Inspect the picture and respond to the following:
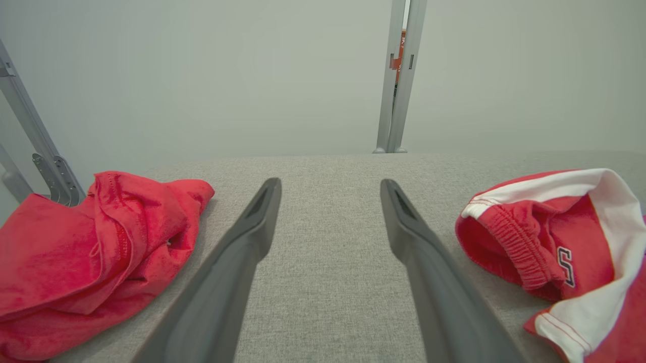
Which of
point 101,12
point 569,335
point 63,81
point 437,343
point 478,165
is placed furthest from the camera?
point 63,81

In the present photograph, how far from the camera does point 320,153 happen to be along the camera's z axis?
0.744 meters

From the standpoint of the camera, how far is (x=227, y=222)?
0.274 metres

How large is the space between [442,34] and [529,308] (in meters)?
0.616

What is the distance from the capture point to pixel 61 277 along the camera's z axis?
16.4 centimetres

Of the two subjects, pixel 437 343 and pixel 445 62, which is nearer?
pixel 437 343

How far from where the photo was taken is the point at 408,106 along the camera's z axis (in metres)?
0.682

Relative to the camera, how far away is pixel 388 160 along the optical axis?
0.408 m

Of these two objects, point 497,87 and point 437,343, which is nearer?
point 437,343

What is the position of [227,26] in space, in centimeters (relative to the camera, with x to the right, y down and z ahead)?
(-22.3, -34.7, 57.1)

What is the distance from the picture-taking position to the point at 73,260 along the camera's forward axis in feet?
0.571

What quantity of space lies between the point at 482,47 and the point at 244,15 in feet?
1.927

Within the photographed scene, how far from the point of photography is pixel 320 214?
0.931 ft

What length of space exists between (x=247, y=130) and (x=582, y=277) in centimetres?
69.7

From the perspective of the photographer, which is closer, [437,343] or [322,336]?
[437,343]

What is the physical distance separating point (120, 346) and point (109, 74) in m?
0.709

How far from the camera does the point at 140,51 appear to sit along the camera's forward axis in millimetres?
588

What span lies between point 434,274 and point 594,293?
17.1 centimetres

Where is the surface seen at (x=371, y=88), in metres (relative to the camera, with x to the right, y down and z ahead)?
(0.130, -0.226, 0.653)

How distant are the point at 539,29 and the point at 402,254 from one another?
32.22 inches

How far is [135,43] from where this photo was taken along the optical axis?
22.79 inches

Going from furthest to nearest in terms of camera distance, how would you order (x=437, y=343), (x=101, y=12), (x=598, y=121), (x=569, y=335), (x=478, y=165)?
(x=598, y=121)
(x=101, y=12)
(x=478, y=165)
(x=569, y=335)
(x=437, y=343)

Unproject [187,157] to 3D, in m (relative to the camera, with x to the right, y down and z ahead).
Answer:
(-0.406, -0.049, 0.736)
